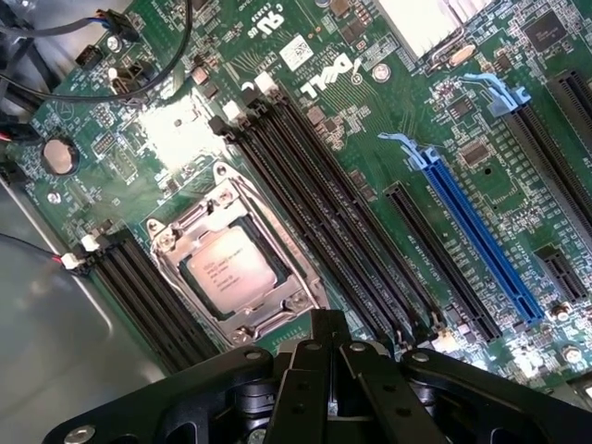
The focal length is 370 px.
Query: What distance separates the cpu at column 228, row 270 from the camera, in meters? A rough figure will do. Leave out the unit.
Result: 0.20
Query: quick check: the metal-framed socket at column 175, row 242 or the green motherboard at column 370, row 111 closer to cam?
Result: green motherboard
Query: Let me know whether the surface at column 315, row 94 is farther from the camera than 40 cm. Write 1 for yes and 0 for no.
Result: 0
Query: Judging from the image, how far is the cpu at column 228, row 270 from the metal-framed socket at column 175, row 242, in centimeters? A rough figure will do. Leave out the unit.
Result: 4
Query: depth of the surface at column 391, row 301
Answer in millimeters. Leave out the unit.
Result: 188
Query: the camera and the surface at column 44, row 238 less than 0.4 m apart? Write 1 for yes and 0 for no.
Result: 1
